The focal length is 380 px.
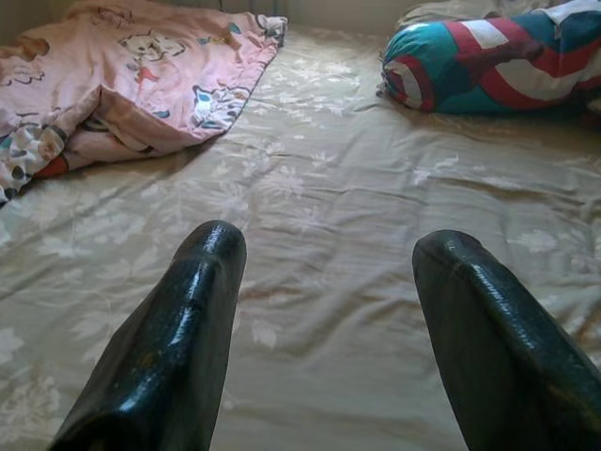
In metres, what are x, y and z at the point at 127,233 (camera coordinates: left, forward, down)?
(0.245, 0.530, 0.011)

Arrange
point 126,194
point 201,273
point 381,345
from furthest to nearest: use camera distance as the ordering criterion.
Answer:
point 126,194 > point 381,345 > point 201,273

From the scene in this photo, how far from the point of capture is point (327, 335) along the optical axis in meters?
0.44

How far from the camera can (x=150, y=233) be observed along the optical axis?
535mm

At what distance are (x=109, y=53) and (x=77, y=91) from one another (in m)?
0.22

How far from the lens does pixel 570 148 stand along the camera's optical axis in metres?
0.81

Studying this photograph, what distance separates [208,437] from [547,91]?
991 millimetres

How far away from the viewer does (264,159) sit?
70.7 cm

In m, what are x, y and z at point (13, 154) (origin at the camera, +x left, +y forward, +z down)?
(0.433, 0.564, -0.108)

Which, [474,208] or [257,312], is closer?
[257,312]

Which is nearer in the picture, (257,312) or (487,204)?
(257,312)

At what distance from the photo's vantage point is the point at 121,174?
2.048 ft

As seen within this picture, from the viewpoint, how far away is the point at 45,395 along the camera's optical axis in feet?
1.19

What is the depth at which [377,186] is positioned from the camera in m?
0.67

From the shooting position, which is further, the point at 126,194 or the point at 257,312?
the point at 126,194

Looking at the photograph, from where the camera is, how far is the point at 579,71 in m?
0.79

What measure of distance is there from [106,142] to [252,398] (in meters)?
0.48

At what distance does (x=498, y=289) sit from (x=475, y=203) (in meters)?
0.65

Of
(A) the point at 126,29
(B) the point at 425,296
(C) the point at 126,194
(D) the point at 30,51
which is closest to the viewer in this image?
(B) the point at 425,296

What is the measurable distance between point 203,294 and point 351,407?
361mm

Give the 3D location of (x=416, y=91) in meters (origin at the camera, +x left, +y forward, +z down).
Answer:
(-0.265, 0.859, -0.308)

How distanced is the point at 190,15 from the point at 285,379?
121.5 cm

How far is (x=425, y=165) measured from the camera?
28.92 inches
